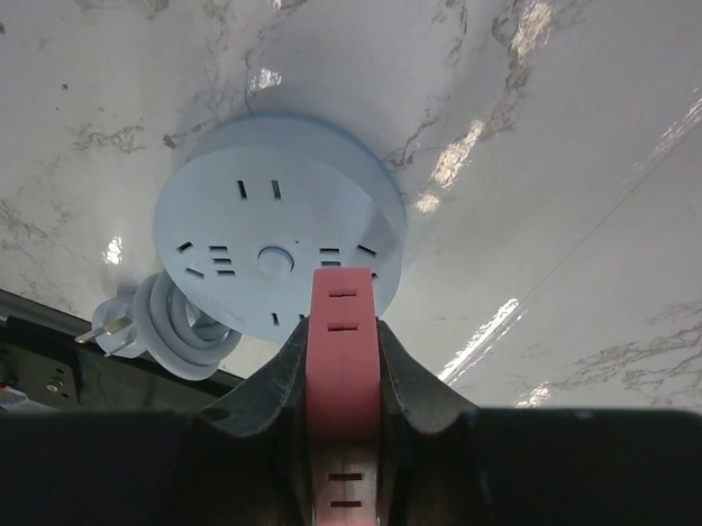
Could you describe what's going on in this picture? A dark gripper is holding a reddish piece with slots over a round, pale blue power strip with several outlets. The strip's thick cord is coiled beside it, with the plug's metal prongs showing. Everything is on a shiny marble-patterned surface, with a dark edge at the lower left.
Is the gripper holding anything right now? Yes, it is holding a reddish-pink block-like piece with pairs of dark slots between its dark fingers.
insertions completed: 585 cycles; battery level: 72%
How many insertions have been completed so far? So far, 585 insertion cycles have been completed.
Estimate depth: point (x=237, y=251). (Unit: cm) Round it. 18 cm
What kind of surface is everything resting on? A glossy, white marble-patterned surface.
